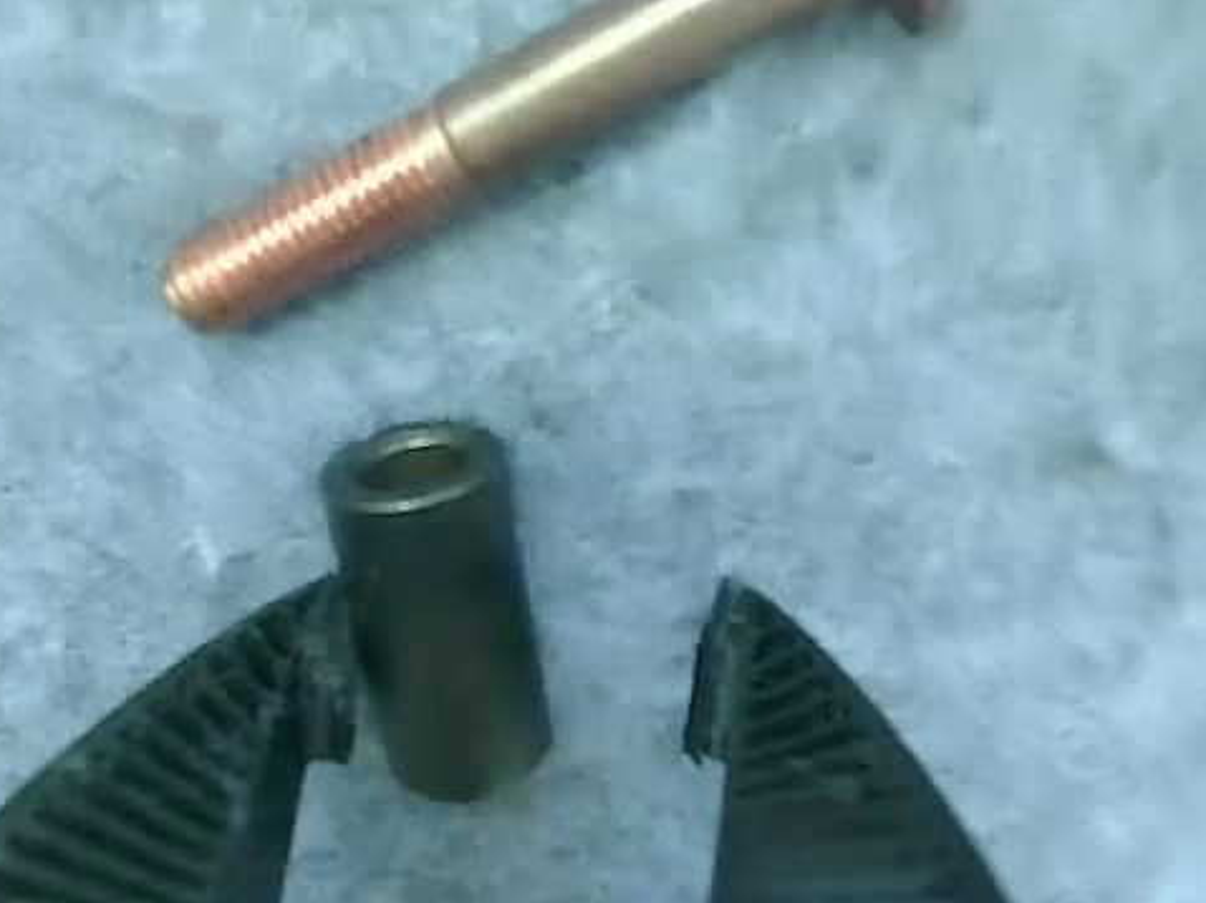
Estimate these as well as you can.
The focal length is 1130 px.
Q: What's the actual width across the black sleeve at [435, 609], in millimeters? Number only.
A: 17
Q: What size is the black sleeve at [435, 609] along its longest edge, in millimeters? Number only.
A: 39
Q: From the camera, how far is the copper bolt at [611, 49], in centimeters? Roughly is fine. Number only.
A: 9
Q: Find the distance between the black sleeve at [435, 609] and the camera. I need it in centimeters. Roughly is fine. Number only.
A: 10
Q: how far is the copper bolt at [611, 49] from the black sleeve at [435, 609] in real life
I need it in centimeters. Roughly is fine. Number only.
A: 5
